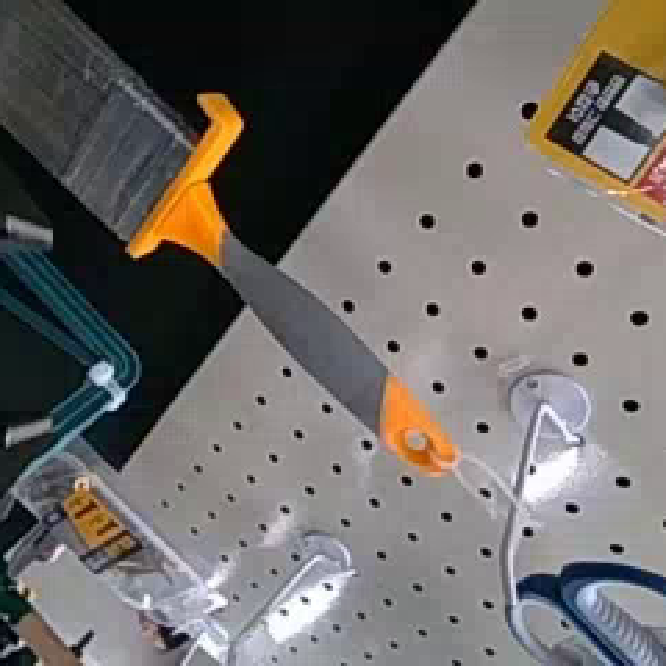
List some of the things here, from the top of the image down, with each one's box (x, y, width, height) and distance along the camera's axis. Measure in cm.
1. white metal pegboard hook: [511, 372, 83, 72]; 25.9 cm
2. clear plastic package: [14, 438, 211, 189]; 29.6 cm
3. yellow packaged tool: [44, 480, 98, 94]; 30.3 cm
4. white metal pegboard hook: [225, 530, 130, 136]; 37.9 cm

